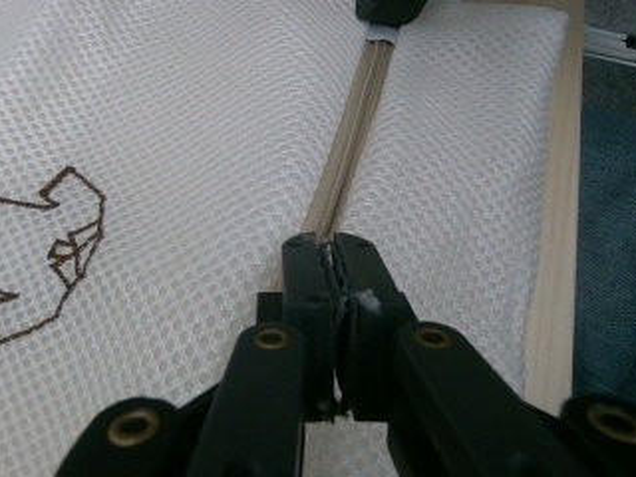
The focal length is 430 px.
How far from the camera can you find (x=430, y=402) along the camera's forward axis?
0.06 m

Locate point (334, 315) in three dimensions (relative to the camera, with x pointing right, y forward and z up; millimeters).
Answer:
(3, 83, -15)

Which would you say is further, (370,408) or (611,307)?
(611,307)

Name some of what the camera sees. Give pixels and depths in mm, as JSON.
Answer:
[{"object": "zipper", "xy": [356, 128], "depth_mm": 167}, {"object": "brown outline logo", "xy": [18, 259], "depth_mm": 138}]

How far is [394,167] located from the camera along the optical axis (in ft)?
0.52

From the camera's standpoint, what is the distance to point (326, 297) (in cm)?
8.2

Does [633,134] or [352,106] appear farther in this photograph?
[633,134]

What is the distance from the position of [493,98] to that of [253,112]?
0.308 feet

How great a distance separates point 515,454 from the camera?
0.164 feet

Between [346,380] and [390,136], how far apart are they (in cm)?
10.7

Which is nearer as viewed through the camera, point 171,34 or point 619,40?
point 171,34

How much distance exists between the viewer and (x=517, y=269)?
15.2 centimetres

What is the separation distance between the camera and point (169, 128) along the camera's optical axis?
16.4cm

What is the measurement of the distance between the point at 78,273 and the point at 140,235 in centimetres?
2.3

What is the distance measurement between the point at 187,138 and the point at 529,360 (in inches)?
5.61

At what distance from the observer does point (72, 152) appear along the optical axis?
0.513 ft

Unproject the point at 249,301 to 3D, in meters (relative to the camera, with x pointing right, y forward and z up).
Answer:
(-0.020, 0.125, -0.018)

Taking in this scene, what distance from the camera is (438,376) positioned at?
6.3 centimetres
